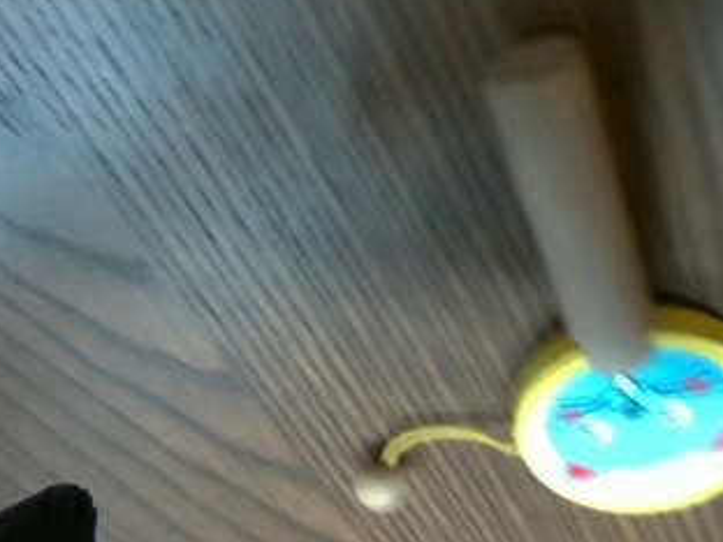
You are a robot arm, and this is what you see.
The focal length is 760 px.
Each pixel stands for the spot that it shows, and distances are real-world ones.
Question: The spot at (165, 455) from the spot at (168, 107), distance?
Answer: It comes to 8.7 cm.

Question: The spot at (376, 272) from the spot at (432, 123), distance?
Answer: It comes to 3.2 cm.

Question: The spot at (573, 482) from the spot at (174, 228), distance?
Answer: It comes to 9.3 cm.

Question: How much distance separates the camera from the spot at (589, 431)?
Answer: 14.1 cm or so.

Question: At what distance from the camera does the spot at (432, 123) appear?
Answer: 12.7 cm from the camera.

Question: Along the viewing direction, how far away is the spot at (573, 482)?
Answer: I'd estimate 14.9 cm.

